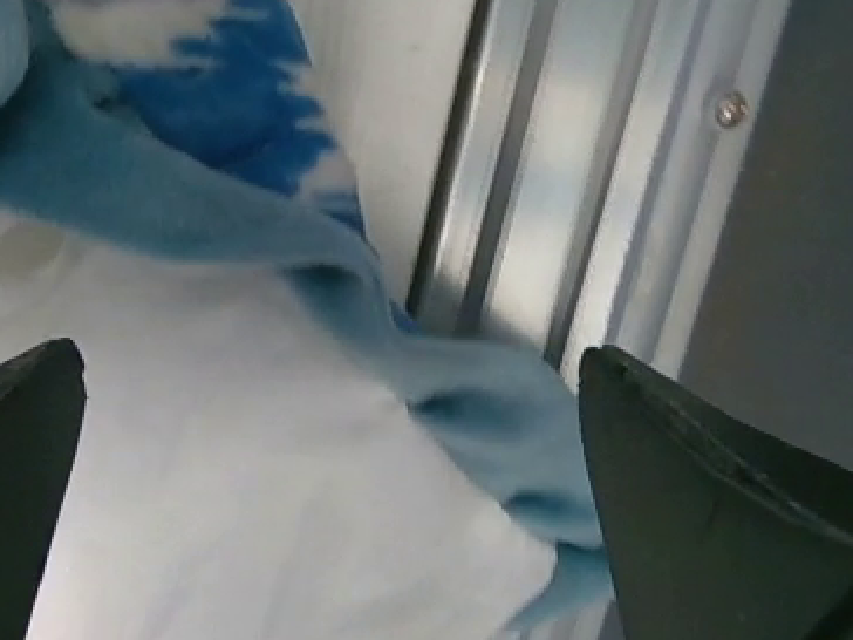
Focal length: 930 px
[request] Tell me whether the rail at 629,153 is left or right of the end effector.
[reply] Right.
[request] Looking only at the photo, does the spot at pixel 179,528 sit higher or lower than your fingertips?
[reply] Lower.
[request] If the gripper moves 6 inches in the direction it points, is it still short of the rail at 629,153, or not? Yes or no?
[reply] No.
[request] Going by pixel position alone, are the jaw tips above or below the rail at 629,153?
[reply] Below.
